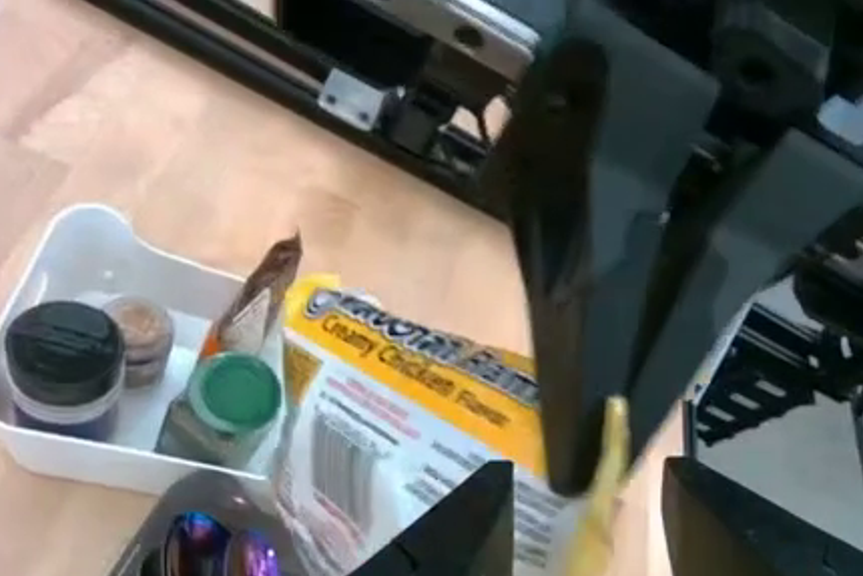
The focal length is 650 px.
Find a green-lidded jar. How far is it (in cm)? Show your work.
Location: (221, 416)
Endpoints: (194, 460), (255, 356)
Apparent size = √((255 - 194)² + (460 - 356)²) = 121 px
True size ≈ 6.1 cm
Depth = focal length × true size / apparent size = 650 × 6.1 / 121 = 32.8 cm
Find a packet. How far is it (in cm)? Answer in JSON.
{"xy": [412, 400], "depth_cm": 14.9}
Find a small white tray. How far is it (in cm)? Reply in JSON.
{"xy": [97, 265], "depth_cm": 39.6}
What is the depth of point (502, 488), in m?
0.093
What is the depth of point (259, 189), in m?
0.518
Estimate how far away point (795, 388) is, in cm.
82.5
